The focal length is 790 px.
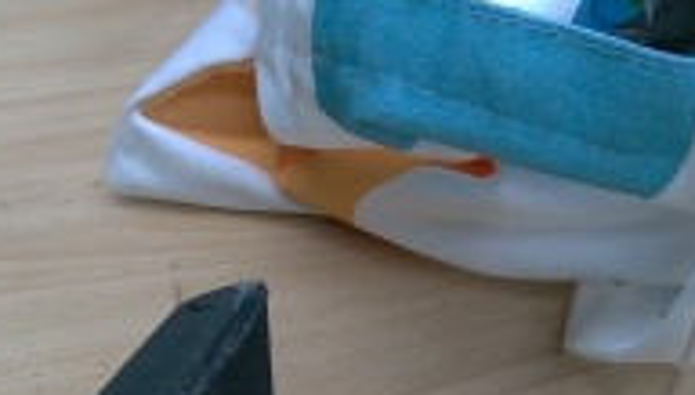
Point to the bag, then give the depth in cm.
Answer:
(512, 88), 17.5 cm

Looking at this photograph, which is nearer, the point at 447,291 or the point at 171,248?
the point at 447,291

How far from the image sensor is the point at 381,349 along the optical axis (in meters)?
0.242

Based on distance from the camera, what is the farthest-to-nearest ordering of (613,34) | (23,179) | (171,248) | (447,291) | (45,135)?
1. (45,135)
2. (23,179)
3. (171,248)
4. (447,291)
5. (613,34)

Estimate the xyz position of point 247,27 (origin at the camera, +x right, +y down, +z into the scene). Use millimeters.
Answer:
(-34, -58, 287)

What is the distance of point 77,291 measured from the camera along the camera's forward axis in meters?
0.266

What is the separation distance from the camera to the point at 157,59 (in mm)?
390

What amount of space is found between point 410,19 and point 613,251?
0.267 feet

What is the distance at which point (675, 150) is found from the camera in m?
0.168

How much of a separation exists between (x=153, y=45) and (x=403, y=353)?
0.228 m

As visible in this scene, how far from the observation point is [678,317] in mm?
166

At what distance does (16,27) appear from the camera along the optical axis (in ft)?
1.366

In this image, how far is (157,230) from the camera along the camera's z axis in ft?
0.948

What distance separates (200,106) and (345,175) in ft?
0.244

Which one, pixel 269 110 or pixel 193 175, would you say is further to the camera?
pixel 193 175

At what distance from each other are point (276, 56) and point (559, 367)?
0.126 meters

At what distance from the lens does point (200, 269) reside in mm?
273

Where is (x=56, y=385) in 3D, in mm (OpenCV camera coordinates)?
(-85, 56, 235)
